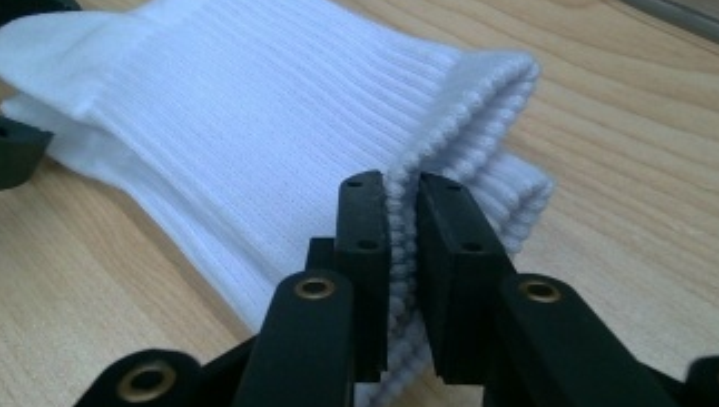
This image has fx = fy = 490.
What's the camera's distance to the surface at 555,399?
54 mm

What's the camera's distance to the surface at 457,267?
74 mm

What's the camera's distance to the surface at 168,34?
161 mm

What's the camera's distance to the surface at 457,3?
172 mm

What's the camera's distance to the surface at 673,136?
139 mm

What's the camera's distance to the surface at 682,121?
142 mm

